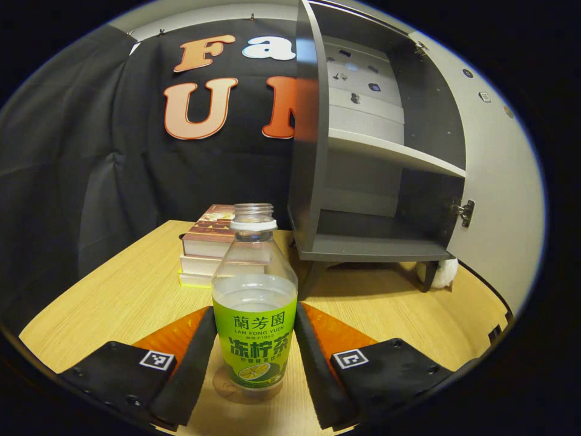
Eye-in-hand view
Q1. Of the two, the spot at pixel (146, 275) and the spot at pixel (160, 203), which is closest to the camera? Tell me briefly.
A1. The spot at pixel (146, 275) is nearer the lens.

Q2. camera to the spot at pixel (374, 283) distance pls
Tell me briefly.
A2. 42.0cm from the camera.

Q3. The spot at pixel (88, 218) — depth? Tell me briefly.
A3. 41.7cm from the camera.

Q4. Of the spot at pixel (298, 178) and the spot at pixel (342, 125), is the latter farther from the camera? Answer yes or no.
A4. Yes

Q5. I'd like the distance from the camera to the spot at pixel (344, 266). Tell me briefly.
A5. It's roughly 48.7cm from the lens.

